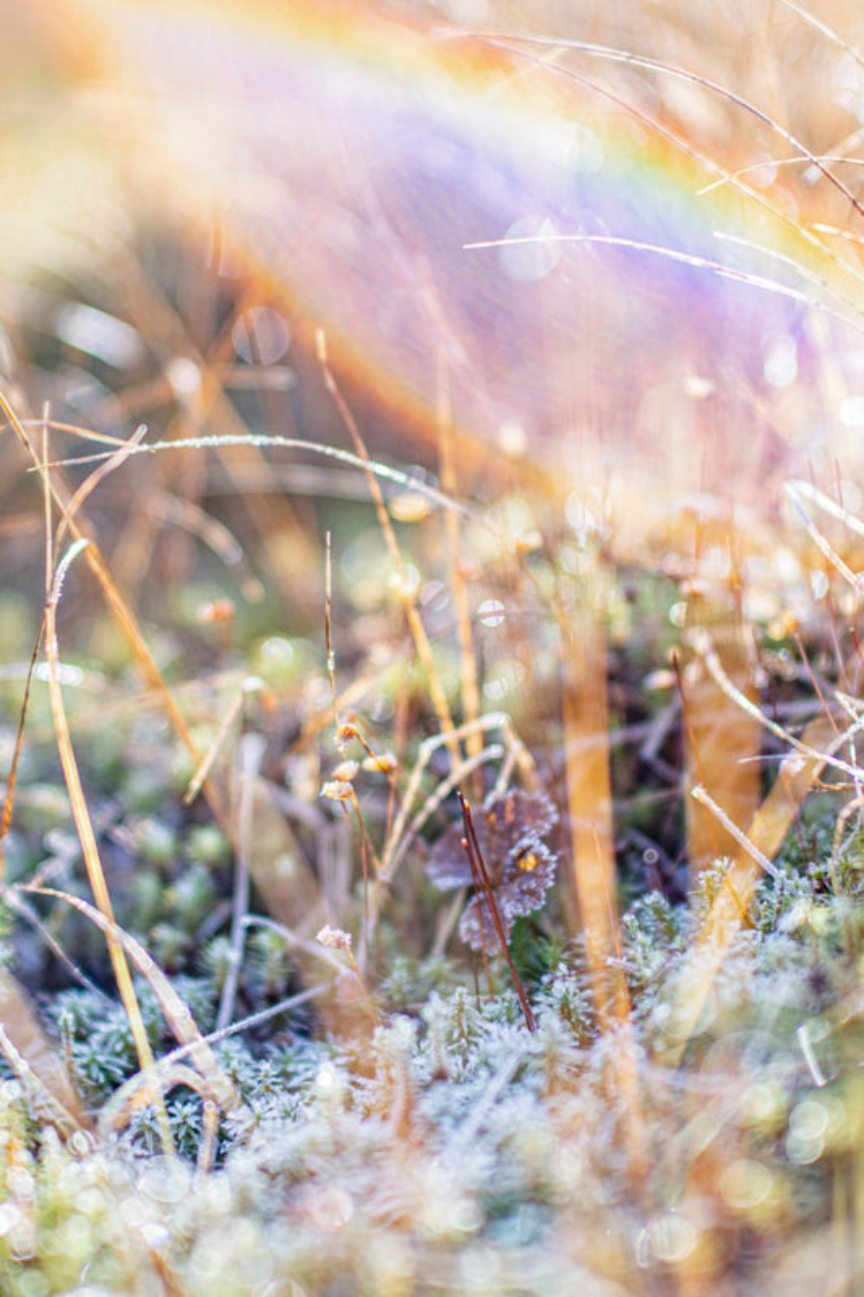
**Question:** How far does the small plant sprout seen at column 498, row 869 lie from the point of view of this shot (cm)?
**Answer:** approx. 19.3 centimeters

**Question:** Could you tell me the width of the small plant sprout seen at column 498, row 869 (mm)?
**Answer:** approx. 17 millimeters

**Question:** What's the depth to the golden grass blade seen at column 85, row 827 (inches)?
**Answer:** approx. 6.6 inches

